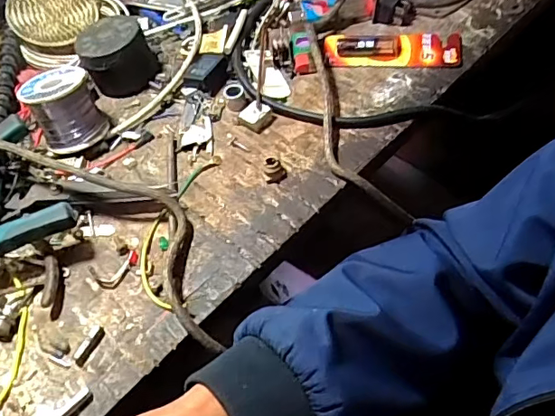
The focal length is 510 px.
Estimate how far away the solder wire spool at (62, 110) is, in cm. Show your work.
Endpoints: (44, 71), (82, 151)
Actual size ≈ 6.9 cm
Size in the image = √((82 - 44)² + (151 - 71)²) = 89 px
Distance from the camera = focal length · actual size / size in the image = 510 · 6.9 / 89 = 39.5 cm
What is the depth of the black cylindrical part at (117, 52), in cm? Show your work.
Endpoints: (97, 20), (137, 94)
Actual size ≈ 7.3 cm
Size in the image = √((137 - 97)² + (94 - 20)²) = 84 px
Distance from the camera = focal length · actual size / size in the image = 510 · 7.3 / 84 = 44.3 cm
